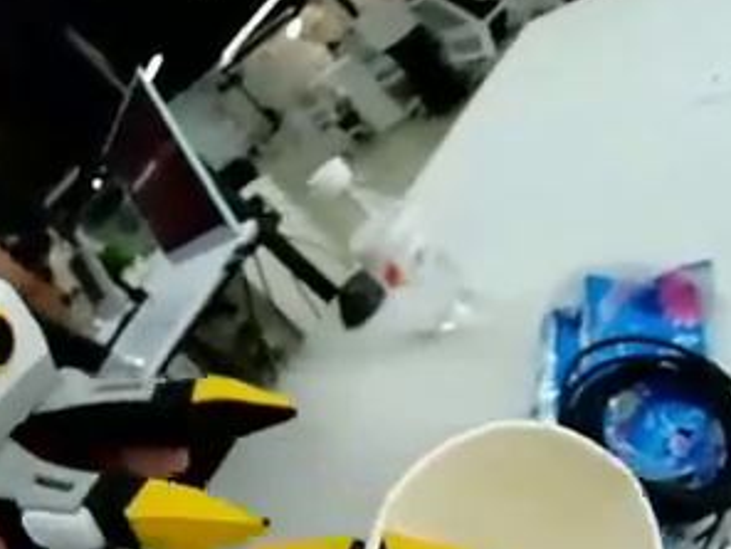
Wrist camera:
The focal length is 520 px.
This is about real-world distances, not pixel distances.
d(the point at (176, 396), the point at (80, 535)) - 8.5 cm.
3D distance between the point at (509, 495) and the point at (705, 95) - 50.2 cm.
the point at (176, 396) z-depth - 22.9 cm.
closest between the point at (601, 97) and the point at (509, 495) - The point at (509, 495).
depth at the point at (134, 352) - 66.8 cm.
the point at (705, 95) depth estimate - 42.8 cm.
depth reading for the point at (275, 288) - 196.4 cm.
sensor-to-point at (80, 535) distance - 15.7 cm.
